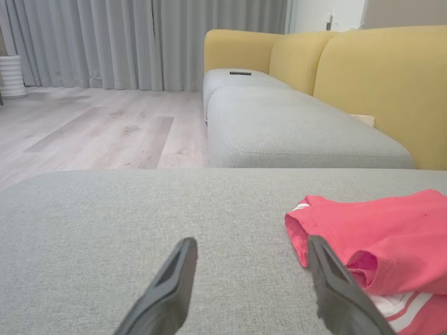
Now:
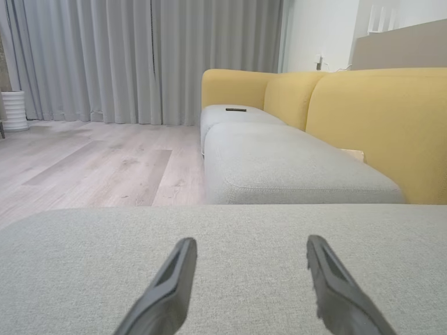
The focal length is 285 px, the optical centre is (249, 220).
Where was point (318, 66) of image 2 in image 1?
[327, 26]
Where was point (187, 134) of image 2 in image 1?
[189, 101]
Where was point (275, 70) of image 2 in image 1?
[281, 30]
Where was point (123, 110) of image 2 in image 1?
[122, 76]
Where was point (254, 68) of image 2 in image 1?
[260, 28]
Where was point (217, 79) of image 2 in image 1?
[221, 41]
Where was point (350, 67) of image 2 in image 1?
[363, 26]
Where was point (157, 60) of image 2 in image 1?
[157, 21]
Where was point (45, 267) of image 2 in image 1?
[46, 227]
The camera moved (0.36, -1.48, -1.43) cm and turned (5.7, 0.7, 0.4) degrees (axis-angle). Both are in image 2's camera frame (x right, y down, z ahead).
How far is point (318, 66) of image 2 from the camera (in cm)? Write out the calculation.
Same point in image 1: (327, 26)
Lens distortion: small
Without the rotation = (327, 26) rotated by (-5.7, -0.7, -0.4) degrees = (318, 65)
Disparity in y = 65 - 66 = -1 px, too small to triangulate
Depth ≈ 234.6 cm
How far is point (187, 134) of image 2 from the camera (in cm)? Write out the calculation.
Same point in image 1: (189, 101)
Lens distortion: small
Without the rotation = (189, 101) rotated by (-5.7, -0.7, -0.4) degrees = (187, 133)
Disparity in y = 133 - 134 = -1 px, too small to triangulate
Depth ≈ 312.7 cm
